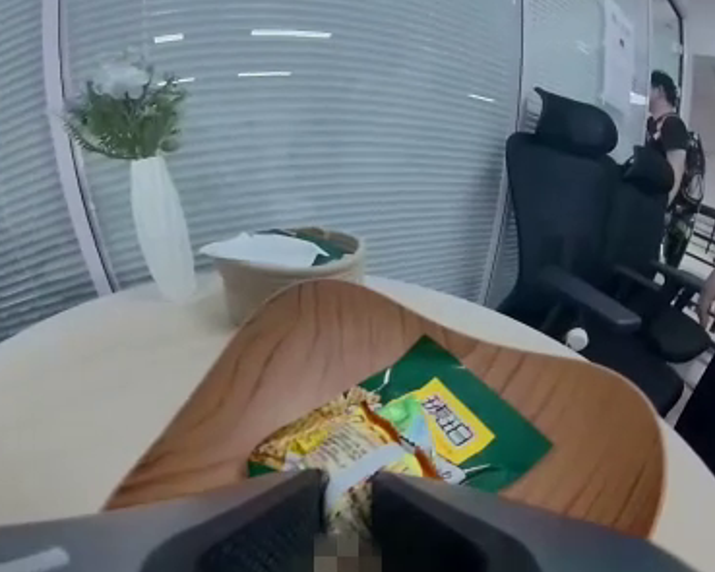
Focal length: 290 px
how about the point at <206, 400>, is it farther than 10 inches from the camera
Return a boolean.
false
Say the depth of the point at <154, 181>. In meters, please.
~0.341 meters
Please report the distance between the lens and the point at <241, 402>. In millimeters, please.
~161 millimeters
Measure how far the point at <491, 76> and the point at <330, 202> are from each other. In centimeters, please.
~57.1 centimeters
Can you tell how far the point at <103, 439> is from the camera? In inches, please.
~7.0 inches
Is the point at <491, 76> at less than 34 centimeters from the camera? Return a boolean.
false
